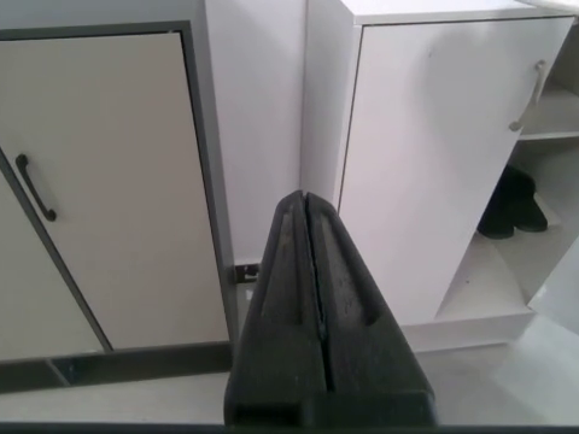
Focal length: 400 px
1. Taking point 30,68 as the reference, how far behind it is the shelf located at 563,115 in depth?
Options: 67.0 cm | 40.9 cm | 25.0 cm | 109.6 cm
25.0 cm
2. Camera distance of point 151,218?
Options: 73.6 cm | 52.0 cm
52.0 cm
3. am i right that point 54,263 is further from camera than point 88,382
Options: No | Yes
No
4. Which lies at a shorter distance from the camera: the door panel located at 432,169 or point 35,326?
Options: the door panel located at 432,169 | point 35,326
the door panel located at 432,169
5. Point 53,199 is how far from the camera?
Options: 385.7 cm | 193.3 cm | 48.6 cm | 96.9 cm
48.6 cm
6. Work out how far the door panel located at 432,169 is from the shelf located at 563,115.
Options: 40.7 cm | 27.1 cm | 61.0 cm
27.1 cm
7. How far away does point 512,282 sit from the point where this was shot?
Options: 273.9 cm | 51.1 cm | 89.5 cm | 156.5 cm
89.5 cm
